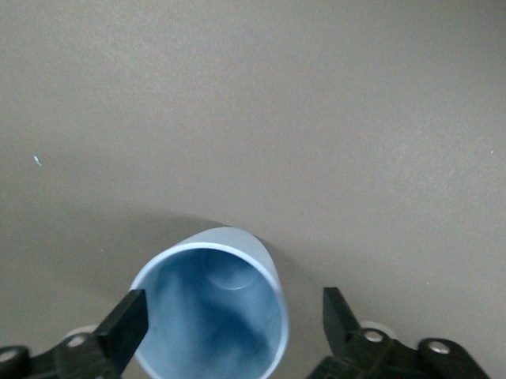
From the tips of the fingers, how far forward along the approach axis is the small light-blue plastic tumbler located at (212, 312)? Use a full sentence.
The gripper's remaining advance to be level with the small light-blue plastic tumbler located at (212, 312) is 46 millimetres.
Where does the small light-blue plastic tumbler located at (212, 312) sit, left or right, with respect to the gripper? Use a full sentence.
To line up with the small light-blue plastic tumbler located at (212, 312), the gripper must shift left.
